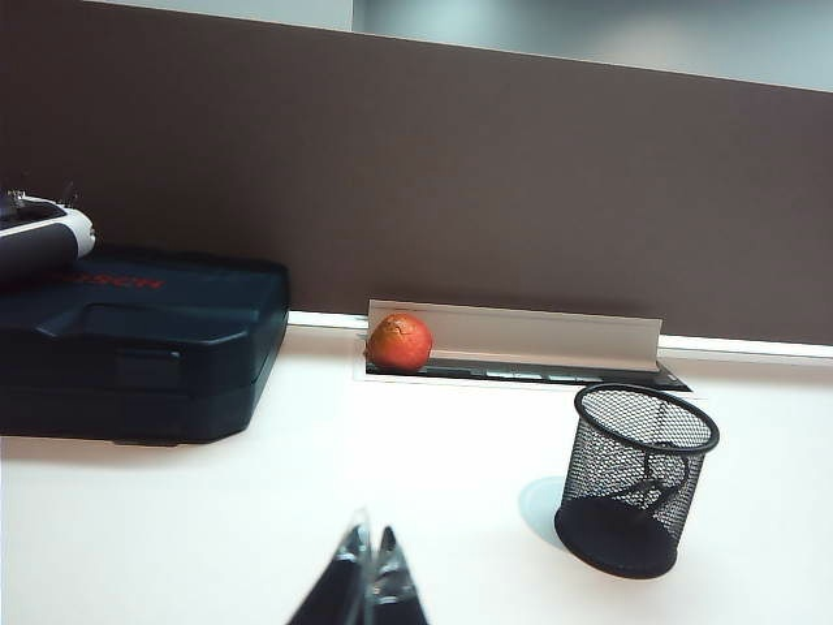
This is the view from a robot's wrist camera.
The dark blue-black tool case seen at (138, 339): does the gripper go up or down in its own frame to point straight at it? Down
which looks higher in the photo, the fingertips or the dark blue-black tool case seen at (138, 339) The dark blue-black tool case seen at (138, 339)
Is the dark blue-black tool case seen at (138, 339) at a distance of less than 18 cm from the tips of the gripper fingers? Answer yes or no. No
